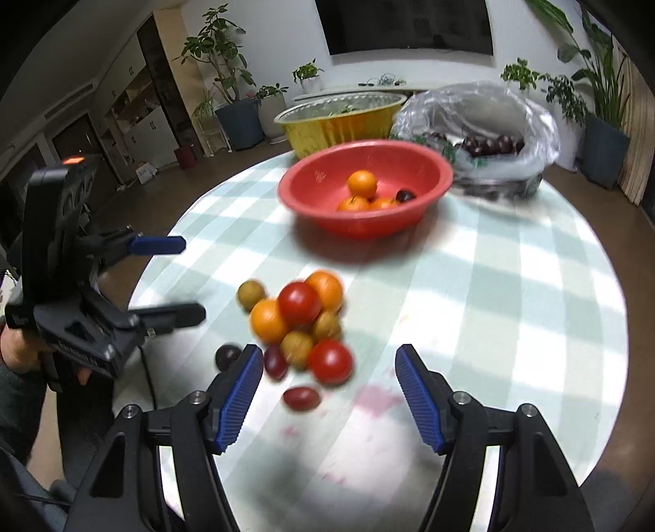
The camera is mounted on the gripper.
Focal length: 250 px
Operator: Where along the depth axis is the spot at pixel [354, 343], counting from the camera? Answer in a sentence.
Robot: I'd estimate 7.5 in.
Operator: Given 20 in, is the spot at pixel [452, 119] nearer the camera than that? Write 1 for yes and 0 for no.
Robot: 1
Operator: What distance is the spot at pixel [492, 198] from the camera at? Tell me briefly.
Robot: 10.8 in.
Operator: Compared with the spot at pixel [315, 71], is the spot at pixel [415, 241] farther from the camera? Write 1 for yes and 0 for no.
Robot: 0
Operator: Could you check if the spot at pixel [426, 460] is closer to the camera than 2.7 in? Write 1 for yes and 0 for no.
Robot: 0
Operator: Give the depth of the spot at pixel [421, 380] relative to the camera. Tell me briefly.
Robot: Close to 3.4 in.
